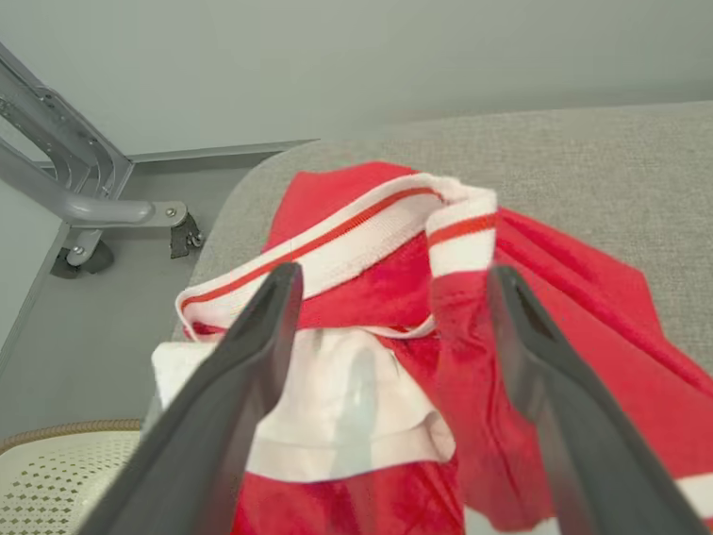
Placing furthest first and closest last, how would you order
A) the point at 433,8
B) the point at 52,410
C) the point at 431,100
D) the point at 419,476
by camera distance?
the point at 52,410 > the point at 431,100 > the point at 433,8 > the point at 419,476

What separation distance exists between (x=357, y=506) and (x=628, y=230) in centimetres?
18.9

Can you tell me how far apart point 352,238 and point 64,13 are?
641 millimetres

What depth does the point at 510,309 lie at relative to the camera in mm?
92

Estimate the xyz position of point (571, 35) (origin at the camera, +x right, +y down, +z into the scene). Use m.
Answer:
(0.247, -0.268, 0.504)

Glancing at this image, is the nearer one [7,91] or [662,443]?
[662,443]

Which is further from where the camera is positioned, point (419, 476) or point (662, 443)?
point (419, 476)

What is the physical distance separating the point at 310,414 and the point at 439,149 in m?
0.209

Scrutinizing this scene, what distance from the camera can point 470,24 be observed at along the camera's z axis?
0.512 meters

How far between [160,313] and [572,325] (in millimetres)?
740

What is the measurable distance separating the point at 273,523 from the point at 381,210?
0.346 feet

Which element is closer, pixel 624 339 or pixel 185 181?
pixel 624 339

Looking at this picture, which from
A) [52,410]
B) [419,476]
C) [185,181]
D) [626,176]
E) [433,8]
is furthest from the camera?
[185,181]

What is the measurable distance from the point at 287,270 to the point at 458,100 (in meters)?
0.581

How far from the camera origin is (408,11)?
511mm

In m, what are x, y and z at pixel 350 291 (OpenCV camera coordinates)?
(-0.002, 0.008, 0.164)

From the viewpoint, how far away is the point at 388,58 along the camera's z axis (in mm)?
574

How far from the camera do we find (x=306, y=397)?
0.489 feet

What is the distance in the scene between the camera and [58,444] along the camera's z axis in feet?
1.928

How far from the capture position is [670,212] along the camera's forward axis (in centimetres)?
22.6

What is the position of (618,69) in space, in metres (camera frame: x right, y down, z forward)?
(0.319, -0.242, 0.532)

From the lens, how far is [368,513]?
0.437 feet

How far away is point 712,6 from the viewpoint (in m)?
0.444
